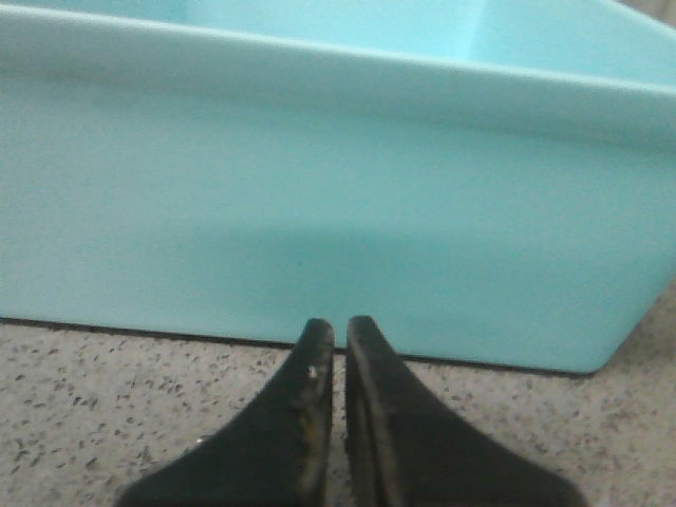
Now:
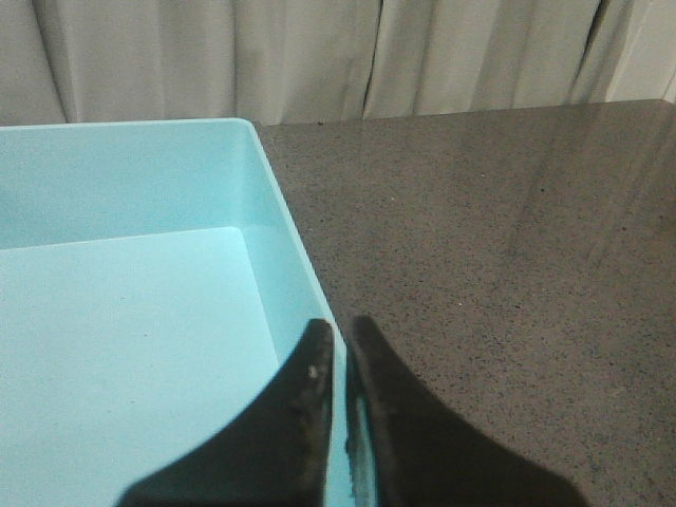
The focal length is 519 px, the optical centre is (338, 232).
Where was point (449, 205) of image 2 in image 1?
out of view
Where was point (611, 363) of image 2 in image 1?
out of view
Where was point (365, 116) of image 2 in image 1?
hidden
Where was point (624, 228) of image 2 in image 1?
out of view
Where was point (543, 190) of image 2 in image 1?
out of view
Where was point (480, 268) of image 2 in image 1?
out of view
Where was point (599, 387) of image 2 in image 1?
out of view
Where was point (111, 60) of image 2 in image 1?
out of view
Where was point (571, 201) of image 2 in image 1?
out of view
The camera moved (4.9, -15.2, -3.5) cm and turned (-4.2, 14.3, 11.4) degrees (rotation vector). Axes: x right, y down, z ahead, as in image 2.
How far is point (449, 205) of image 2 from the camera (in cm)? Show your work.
Same point in image 1: out of view, so can't triangulate
Depth ≈ 53.9 cm
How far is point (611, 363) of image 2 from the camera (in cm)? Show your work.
Same point in image 1: out of view, so can't triangulate
Depth ≈ 38.4 cm
